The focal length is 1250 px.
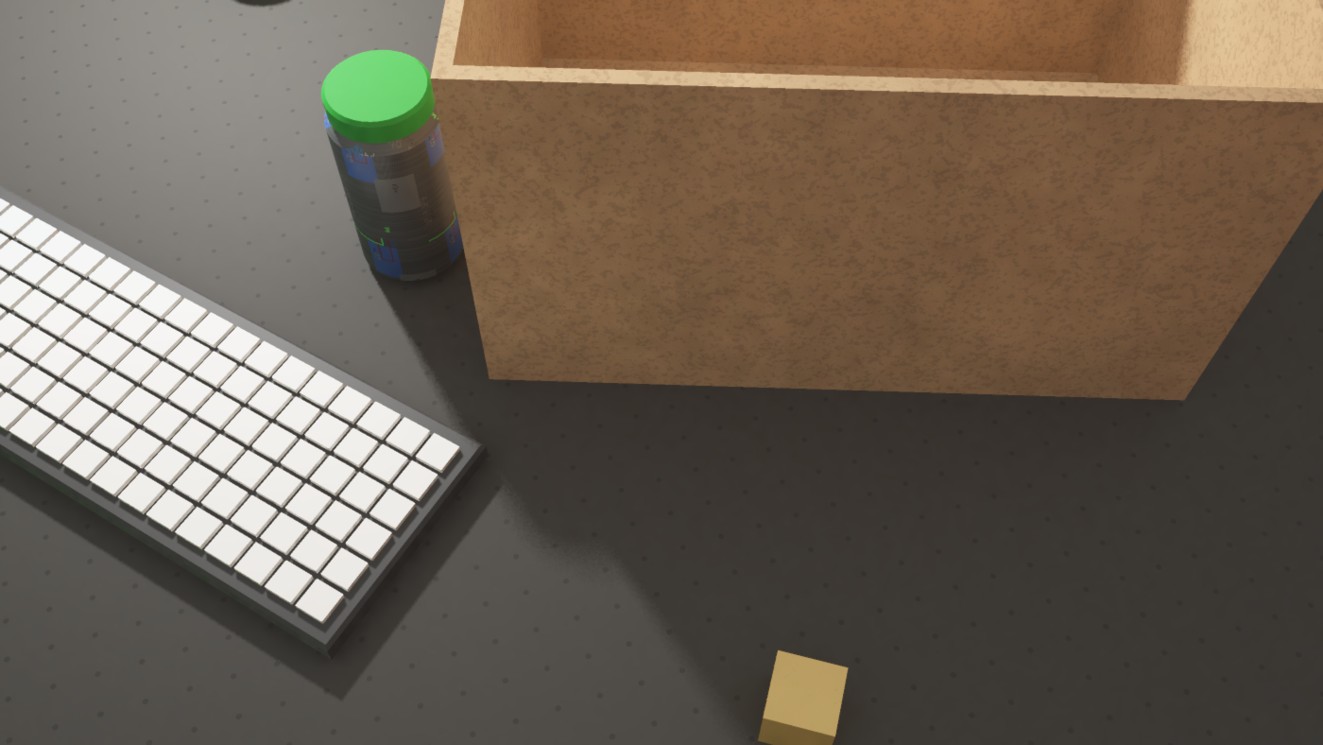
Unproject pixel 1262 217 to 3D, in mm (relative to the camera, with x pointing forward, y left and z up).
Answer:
(559, -268, 69)

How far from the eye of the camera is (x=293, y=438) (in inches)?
25.48

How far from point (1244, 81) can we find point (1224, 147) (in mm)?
104

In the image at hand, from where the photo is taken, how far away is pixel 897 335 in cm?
64.2

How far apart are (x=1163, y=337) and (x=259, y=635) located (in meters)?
0.473

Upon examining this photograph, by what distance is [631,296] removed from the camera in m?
0.622

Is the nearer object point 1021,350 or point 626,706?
point 626,706

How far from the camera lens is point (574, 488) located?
2.136ft

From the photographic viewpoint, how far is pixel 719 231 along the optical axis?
57.8cm

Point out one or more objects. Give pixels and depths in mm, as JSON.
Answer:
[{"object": "jar", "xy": [392, 164], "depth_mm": 640}]

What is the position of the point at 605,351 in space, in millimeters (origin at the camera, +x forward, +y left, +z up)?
(662, 30, 11)

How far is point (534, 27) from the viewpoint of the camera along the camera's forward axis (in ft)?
2.551

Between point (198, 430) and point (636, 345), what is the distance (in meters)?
0.231

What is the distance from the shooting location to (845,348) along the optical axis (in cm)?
65.3

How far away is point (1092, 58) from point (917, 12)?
124 millimetres

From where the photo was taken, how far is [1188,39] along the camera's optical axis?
67.3cm

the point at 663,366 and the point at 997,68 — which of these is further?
the point at 997,68

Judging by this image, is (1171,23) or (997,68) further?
(997,68)
